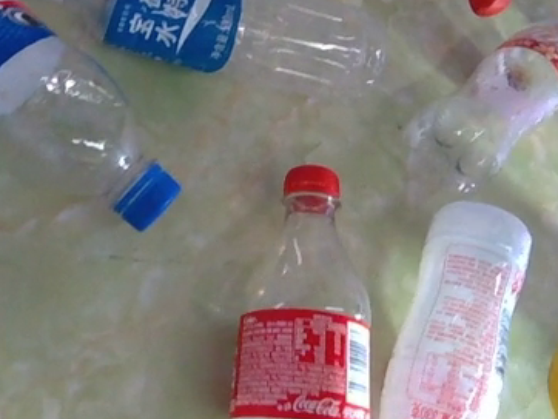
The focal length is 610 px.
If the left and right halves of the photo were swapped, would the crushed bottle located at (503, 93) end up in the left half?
yes

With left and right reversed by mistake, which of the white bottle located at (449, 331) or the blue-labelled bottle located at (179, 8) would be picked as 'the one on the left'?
the white bottle

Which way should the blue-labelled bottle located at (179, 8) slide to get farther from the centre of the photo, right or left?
left

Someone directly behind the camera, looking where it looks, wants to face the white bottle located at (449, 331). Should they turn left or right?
right

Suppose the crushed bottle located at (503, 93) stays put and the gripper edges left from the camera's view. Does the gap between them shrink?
no

